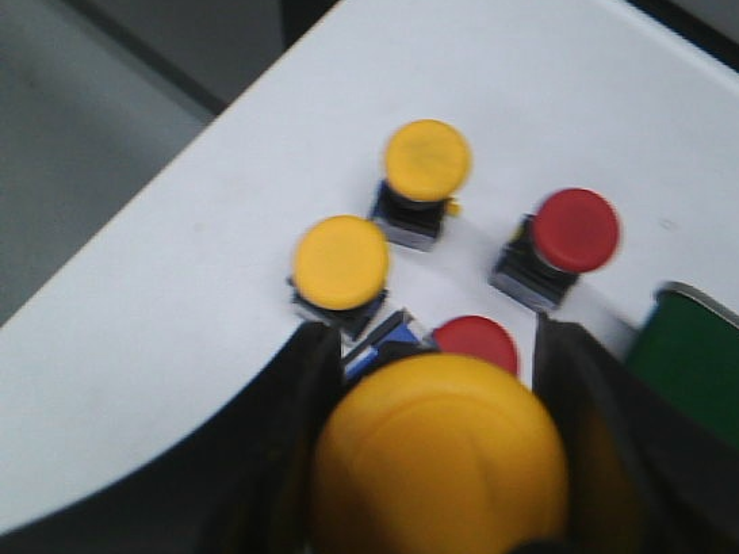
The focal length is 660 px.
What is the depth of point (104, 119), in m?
1.138
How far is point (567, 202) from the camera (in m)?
0.278
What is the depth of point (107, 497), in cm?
6.7
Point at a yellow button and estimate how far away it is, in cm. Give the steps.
Position in the image: (341, 256)
Endpoints: (294, 262), (387, 262)
Apparent span = 387 - 294 = 93 px
Actual span ≈ 3.6 cm
Depth = focal length × actual span / apparent span = 660 × 3.6 / 93 = 25.5 cm
